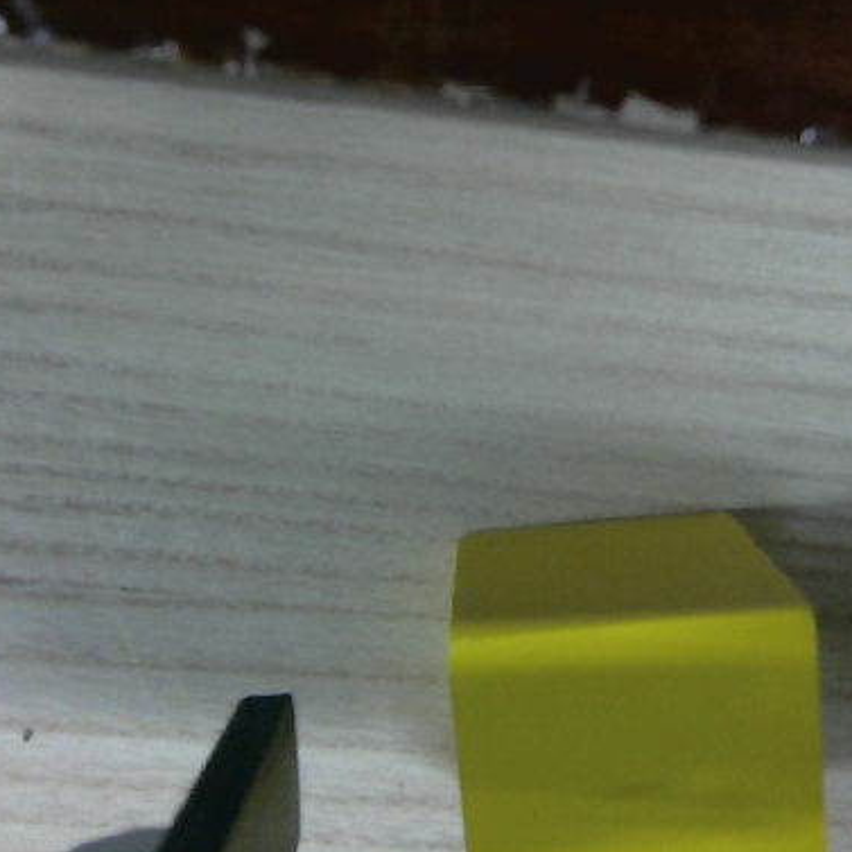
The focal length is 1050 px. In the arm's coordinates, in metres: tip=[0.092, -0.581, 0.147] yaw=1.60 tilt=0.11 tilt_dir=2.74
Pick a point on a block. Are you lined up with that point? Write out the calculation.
Block: at (633, 656)
Where the gripper would land: (602, 714)
Error right in the picture ≈ 0.002 m
Error up in the picture ≈ 0.014 m
Picture right, in the arm's axes = (cos(yaw), sin(yaw)) = (cos(1.60), sin(1.60)) = (-0.029, 1.000)
Picture up, in the arm's axes = (-sin(yaw), cos(yaw)) = (-1.000, -0.029)
Move = error right × picture right + error up × picture up = 0.002 × (-0.029, 1.000) + 0.014 × (-1.000, -0.029) = (-0.014, 0.002) m
Target = tip + move = (0.092, -0.581) + (-0.014, 0.002) = (0.078, -0.579) m
Length of the move = √((-0.014)² + 0.002²) = 0.014 m
Lined up (within 0.02 m)? 0.014 < 0.02, so yes
